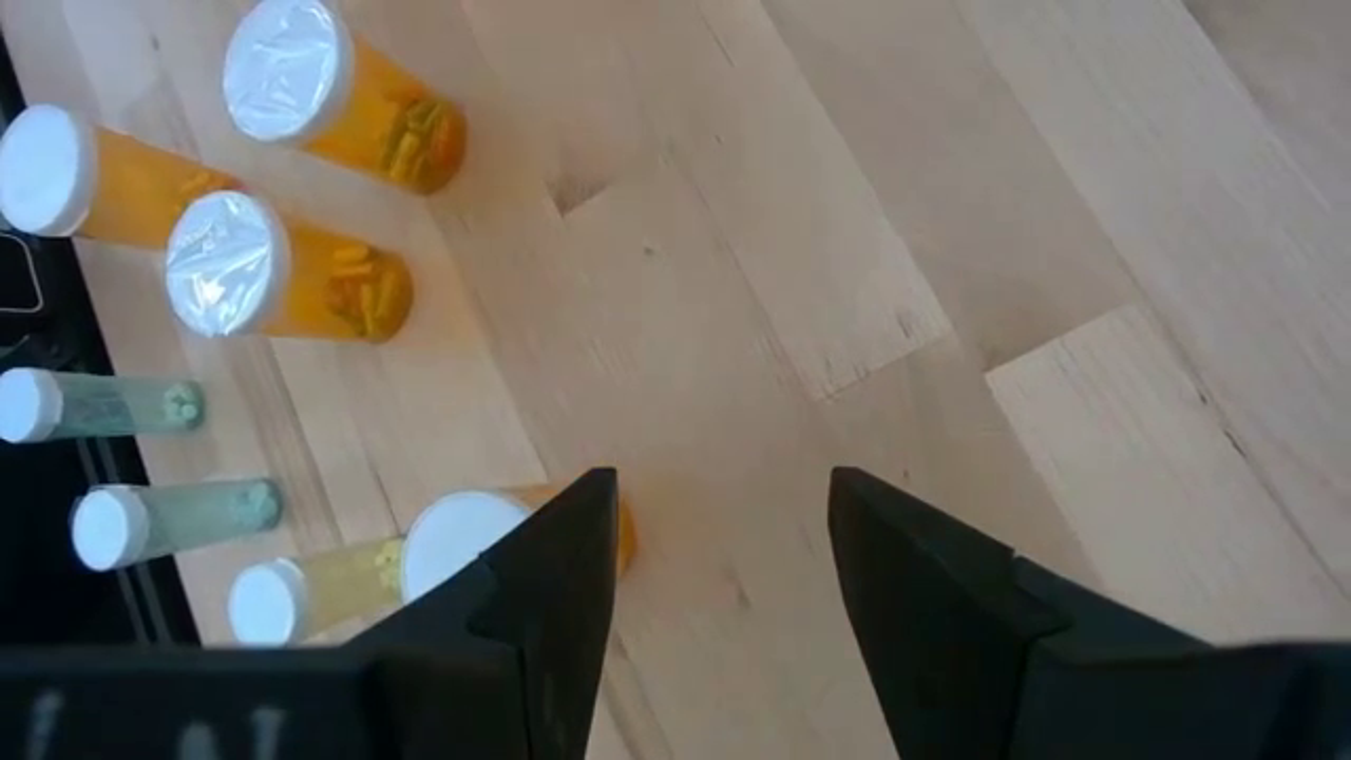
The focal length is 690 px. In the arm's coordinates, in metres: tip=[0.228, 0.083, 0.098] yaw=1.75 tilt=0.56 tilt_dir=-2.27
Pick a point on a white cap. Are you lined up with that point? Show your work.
White cap: at (49, 148)
Spot straight below the gripper: (839, 463)
Gap right in the picture ≈ -0.252 m
Gap up in the picture ≈ 0.107 m
Picture right, in the arm's axes = (cos(yaw), sin(yaw)) = (cos(1.75), sin(1.75)) = (-0.178, 0.984)
Picture up, in the arm's axes = (-sin(yaw), cos(yaw)) = (-0.984, -0.178)
Move = gap right · picture right + gap up · picture up = -0.252 · (-0.178, 0.984) + 0.107 · (-0.984, -0.178) = (-0.060, -0.267) m
Target = tip + move = (0.228, 0.083) + (-0.060, -0.267) = (0.168, -0.184) m
Distance to move = √((-0.060)² + (-0.267)²) = 0.274 m
Lined up (within 0.02 m)? 0.274 ≥ 0.02, so no
